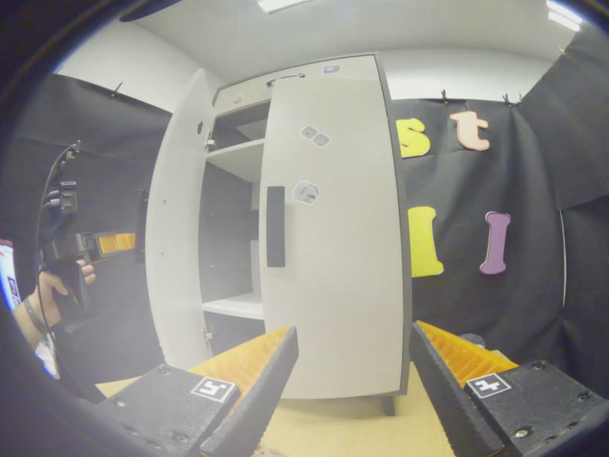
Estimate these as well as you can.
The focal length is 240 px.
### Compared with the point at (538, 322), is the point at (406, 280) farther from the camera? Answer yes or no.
No

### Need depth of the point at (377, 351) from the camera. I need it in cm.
38.2

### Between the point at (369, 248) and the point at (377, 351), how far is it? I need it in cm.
22.9

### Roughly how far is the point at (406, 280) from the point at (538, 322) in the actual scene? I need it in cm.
93.3

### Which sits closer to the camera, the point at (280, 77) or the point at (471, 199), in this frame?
point at (280, 77)

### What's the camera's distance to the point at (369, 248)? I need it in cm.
40.5

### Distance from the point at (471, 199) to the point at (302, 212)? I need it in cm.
74.1

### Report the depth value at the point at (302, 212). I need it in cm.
43.5

